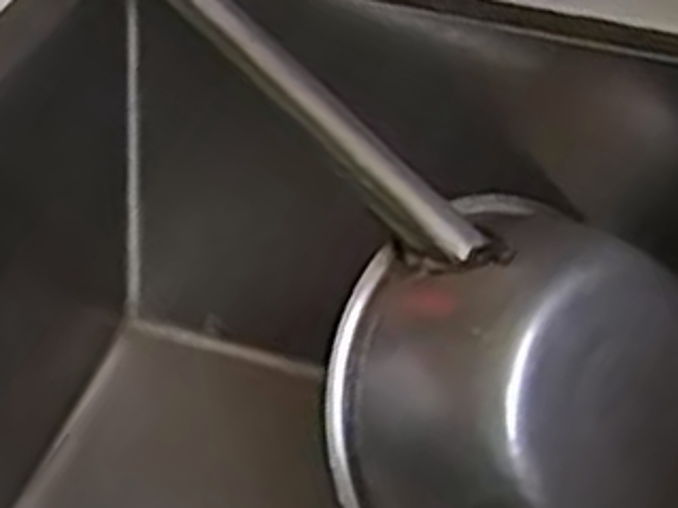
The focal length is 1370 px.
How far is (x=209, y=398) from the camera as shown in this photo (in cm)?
70.2

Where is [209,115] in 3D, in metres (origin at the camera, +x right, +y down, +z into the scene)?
(-0.066, -0.071, 0.694)

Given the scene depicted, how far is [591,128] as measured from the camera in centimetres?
66.9

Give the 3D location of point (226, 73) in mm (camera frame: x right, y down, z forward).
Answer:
(-56, -90, 673)

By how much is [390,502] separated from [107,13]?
0.26m

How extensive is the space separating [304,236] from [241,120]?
69mm

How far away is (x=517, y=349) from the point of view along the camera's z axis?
51.7 cm

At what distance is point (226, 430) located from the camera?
2.305ft

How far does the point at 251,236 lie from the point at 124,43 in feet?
0.45

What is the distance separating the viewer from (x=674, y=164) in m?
0.66

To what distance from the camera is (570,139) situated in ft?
2.21

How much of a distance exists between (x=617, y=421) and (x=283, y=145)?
226 mm

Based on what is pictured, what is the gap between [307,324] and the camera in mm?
726

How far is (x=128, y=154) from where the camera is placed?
2.195 feet

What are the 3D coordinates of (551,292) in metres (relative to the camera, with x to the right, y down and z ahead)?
(0.079, 0.014, 0.527)

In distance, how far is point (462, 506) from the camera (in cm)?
52.8
